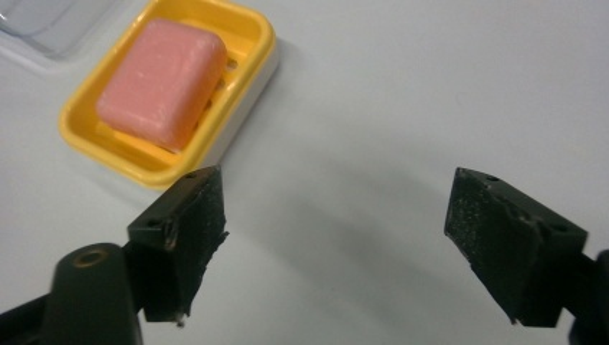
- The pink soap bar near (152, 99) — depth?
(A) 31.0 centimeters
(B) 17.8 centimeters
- B
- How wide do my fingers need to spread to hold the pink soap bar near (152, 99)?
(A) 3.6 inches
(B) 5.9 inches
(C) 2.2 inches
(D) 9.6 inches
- C
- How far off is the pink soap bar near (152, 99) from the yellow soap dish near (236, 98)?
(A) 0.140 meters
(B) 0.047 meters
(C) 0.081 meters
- B
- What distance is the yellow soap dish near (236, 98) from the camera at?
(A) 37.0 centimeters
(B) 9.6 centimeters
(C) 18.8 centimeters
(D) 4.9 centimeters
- C
